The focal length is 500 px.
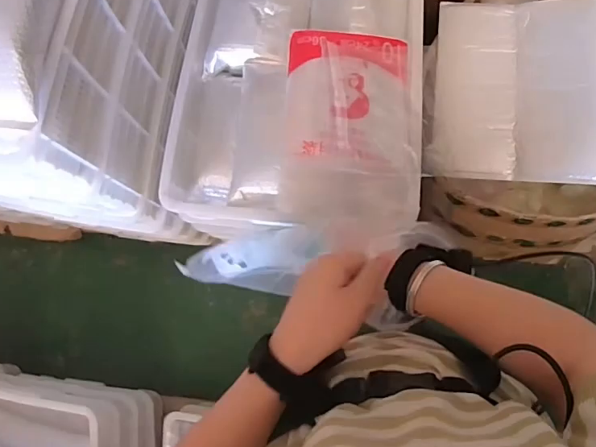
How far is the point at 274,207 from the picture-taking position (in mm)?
745

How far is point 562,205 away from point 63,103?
3.342 feet

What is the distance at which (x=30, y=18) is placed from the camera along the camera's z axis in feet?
1.408

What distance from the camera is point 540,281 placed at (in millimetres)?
1349

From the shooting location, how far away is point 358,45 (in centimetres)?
79.4

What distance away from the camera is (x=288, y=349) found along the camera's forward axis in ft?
1.205

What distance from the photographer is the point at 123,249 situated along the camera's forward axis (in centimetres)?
140.0

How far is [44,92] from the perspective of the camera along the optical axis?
0.445 metres

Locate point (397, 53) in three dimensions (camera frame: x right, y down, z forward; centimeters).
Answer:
(16.7, -28.7, 79.1)

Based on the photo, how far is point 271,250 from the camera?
663mm

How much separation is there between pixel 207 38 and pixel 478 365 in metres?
0.723

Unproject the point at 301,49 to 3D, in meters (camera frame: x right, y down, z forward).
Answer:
(0.004, -0.286, 0.783)

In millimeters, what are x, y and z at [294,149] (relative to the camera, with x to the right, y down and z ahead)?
(-5, -110, 729)

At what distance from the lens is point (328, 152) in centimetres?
70.4

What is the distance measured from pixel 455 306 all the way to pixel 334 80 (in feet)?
1.473
